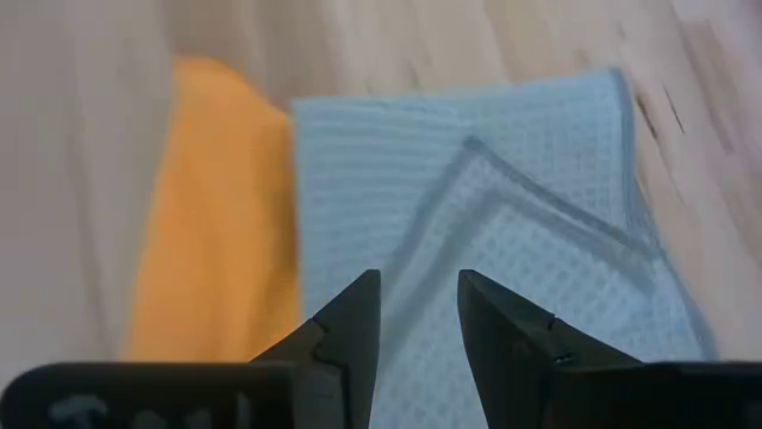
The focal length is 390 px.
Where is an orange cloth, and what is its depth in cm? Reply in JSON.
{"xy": [218, 310], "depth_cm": 16.6}
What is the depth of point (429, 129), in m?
0.203
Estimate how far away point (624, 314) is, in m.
0.199
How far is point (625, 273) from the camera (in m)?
0.204
